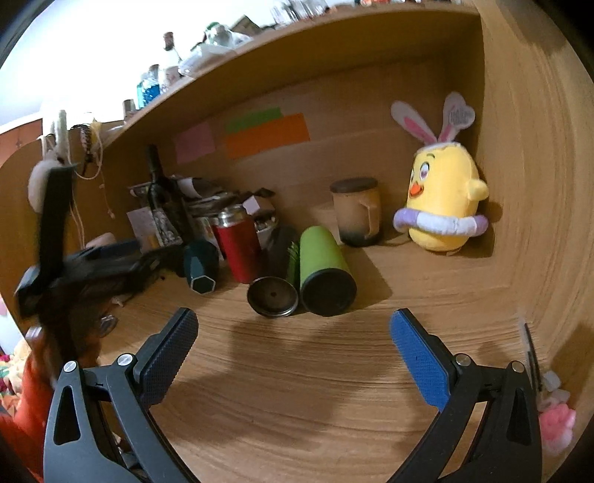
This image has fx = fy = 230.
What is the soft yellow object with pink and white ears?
It is a plush chick wearing bunny ears.
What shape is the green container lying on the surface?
It is roughly a cylinder.
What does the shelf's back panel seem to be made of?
It seems to be made of wood or a wood-look board.
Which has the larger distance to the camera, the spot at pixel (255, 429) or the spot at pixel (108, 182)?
The spot at pixel (108, 182)
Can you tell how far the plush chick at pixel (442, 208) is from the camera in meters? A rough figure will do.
0.27 m
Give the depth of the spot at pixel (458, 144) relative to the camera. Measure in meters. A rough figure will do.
0.26 m
